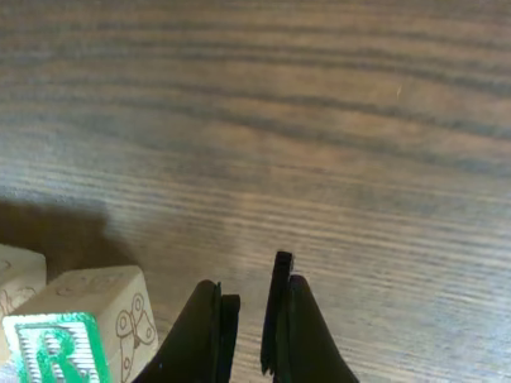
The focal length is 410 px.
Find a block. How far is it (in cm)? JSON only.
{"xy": [81, 331], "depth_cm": 11.0}
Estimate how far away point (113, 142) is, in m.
0.13
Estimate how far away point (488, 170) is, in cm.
10.9
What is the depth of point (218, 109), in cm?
12.2
